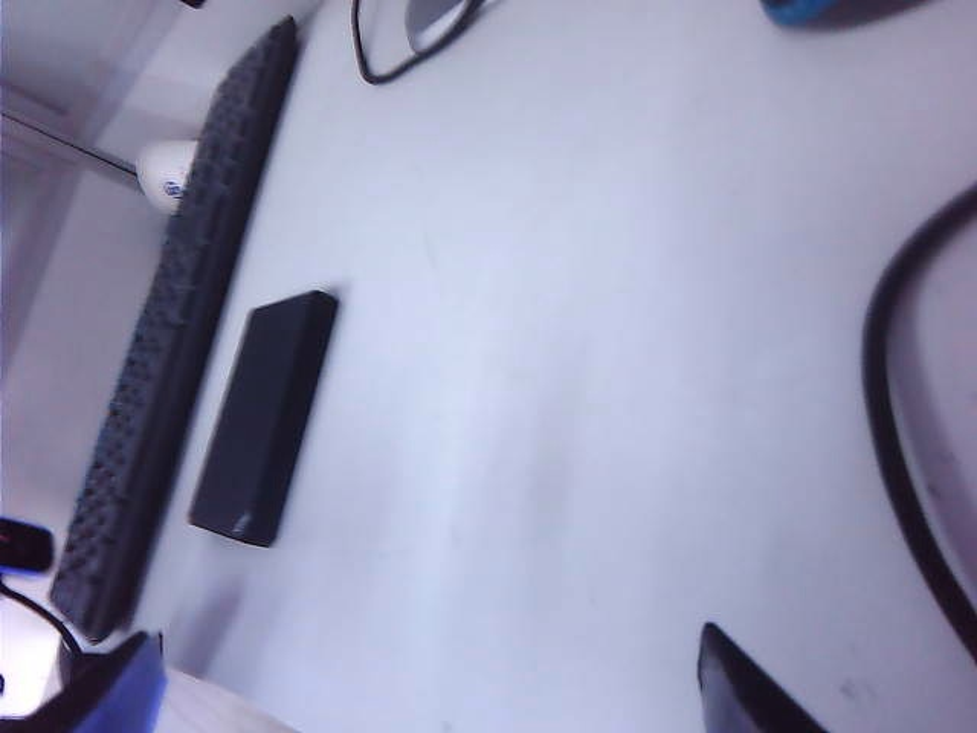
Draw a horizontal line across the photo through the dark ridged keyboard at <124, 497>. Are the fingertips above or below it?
In the photo, the fingertips are below the dark ridged keyboard at <124, 497>.
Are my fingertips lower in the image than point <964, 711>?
No.
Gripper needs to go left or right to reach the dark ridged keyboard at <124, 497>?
Left, judging by the image.
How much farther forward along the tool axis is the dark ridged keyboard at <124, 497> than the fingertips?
10.0 inches from the fingertips.
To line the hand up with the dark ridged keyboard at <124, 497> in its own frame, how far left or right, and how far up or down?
Go 8.9 inches to the left and 8.3 inches down.
